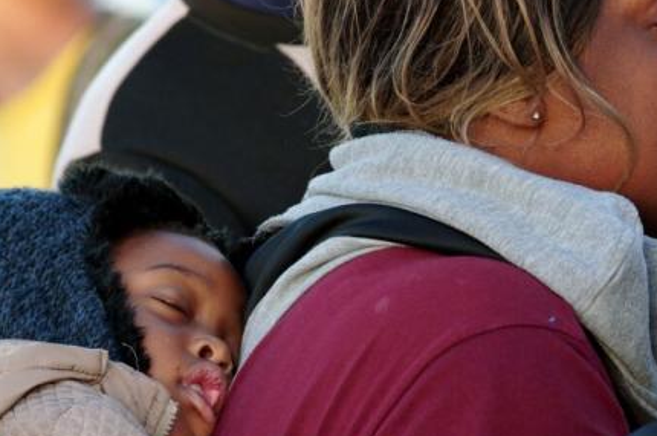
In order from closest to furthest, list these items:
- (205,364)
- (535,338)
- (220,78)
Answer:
1. (535,338)
2. (205,364)
3. (220,78)

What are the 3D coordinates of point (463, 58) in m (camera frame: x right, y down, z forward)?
(0.14, -0.16, 4.46)

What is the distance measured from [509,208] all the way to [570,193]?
0.06 m

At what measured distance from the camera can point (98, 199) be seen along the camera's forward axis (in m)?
5.05

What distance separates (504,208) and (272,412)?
0.31 m

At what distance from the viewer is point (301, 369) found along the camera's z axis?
4.31 m

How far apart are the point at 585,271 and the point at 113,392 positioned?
643 mm

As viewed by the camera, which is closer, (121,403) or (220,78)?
(121,403)

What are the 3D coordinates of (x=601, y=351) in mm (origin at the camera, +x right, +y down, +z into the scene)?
(269, 131, 4255)

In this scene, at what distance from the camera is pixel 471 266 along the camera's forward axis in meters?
4.16

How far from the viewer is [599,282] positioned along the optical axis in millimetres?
4182

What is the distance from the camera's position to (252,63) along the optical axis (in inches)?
249

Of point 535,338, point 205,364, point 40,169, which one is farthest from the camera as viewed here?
point 40,169

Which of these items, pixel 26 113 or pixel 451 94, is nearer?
pixel 451 94

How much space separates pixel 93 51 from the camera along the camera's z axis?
1065cm

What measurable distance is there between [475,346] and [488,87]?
1.58 ft

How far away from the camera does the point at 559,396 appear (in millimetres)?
4001

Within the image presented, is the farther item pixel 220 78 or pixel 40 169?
pixel 40 169

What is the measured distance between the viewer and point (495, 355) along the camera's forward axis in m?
4.01

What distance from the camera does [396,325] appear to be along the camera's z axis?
162 inches

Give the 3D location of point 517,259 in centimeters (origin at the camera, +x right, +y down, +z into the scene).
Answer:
(18, 4, 422)

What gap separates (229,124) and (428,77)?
5.74 ft

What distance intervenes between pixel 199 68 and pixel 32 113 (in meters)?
4.97
